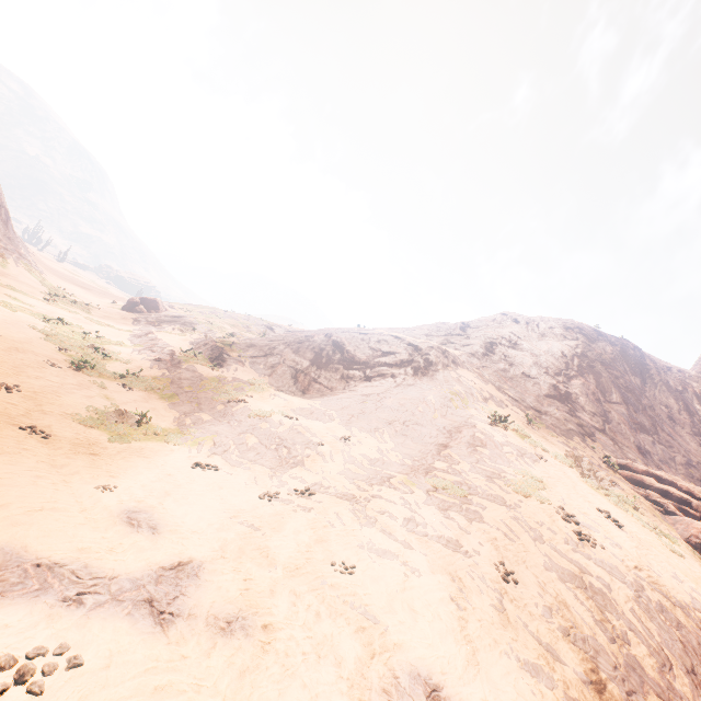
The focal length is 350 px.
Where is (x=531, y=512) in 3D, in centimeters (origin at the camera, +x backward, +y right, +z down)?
(-1031, 533, 475)

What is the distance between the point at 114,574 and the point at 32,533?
63.8 inches

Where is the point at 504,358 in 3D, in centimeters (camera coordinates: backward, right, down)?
(-3170, 1392, 74)

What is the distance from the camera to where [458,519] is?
921 centimetres

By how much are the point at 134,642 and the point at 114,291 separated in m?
75.6

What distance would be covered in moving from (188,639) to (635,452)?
99.0 feet

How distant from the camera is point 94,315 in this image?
30203mm

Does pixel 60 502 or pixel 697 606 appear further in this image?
pixel 697 606

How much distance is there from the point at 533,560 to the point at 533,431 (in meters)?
13.5

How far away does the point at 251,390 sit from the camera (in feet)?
61.0

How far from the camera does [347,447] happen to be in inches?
540

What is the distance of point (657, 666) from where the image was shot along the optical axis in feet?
21.9

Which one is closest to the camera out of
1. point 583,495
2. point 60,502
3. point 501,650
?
point 501,650

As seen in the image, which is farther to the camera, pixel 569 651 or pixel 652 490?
pixel 652 490

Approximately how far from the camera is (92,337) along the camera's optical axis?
21641 millimetres

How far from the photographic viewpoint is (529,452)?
48.2ft

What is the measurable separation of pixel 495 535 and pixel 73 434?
1179 centimetres

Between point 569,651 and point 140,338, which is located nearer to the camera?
point 569,651

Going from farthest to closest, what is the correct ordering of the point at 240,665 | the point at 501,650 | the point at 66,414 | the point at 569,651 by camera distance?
1. the point at 66,414
2. the point at 569,651
3. the point at 501,650
4. the point at 240,665

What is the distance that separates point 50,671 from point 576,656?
7717 millimetres

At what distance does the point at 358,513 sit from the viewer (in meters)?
8.99

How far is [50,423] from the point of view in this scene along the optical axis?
991cm

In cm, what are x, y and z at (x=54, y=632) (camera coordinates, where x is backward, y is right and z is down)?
(-414, -350, 334)
